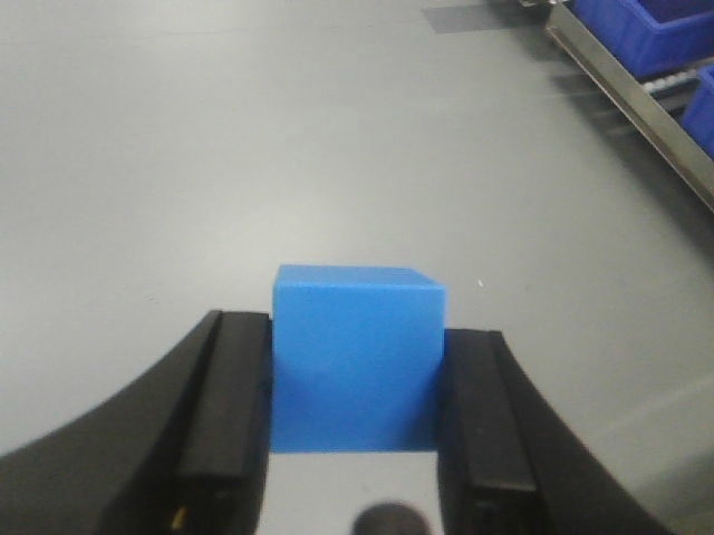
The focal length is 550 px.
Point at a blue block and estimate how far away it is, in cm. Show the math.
Position in the image: (358, 331)
Endpoints: (275, 358), (440, 361)
Span in the image = sqrt((440 - 275)^2 + (361 - 358)^2) = 165 px
Physical span ≈ 3.1 cm
Distance from the camera = focal length * physical span / span in the image = 550 * 3.1 / 165 = 10.3 cm
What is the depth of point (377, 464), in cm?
105.9
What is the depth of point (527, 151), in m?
1.576
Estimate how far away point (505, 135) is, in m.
1.611
